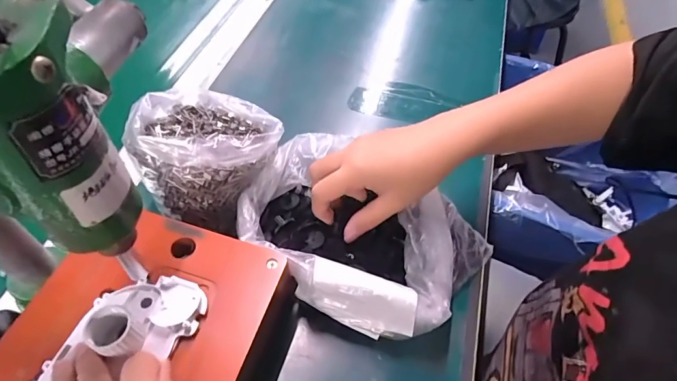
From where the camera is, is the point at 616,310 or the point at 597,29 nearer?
the point at 616,310

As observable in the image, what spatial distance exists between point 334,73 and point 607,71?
0.297 metres

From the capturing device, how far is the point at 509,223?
0.613 meters

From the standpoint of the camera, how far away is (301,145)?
387mm

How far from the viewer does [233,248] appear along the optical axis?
1.026ft

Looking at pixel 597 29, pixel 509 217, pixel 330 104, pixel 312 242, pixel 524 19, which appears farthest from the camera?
pixel 597 29

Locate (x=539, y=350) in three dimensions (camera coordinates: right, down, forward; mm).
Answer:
(151, 121, 319)

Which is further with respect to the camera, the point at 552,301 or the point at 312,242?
the point at 312,242

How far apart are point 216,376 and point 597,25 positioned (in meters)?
1.952

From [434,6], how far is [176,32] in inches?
16.14

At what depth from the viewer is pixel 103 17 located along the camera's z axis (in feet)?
0.686

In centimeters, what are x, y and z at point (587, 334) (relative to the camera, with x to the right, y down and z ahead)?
(15.1, 8.7, 25.7)

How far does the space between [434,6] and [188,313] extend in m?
0.587

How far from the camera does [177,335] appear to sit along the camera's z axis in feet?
0.887

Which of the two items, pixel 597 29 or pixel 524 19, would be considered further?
pixel 597 29

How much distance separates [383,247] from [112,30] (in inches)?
9.87

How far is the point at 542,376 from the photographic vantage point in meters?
0.306

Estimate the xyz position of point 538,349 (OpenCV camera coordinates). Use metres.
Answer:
(0.152, 0.121, 0.321)

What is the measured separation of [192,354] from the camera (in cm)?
26.4

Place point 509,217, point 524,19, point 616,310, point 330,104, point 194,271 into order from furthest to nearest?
point 524,19, point 509,217, point 330,104, point 194,271, point 616,310

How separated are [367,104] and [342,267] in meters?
0.258

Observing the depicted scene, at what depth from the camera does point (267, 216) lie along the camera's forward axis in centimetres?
37.3

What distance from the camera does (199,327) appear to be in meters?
0.277
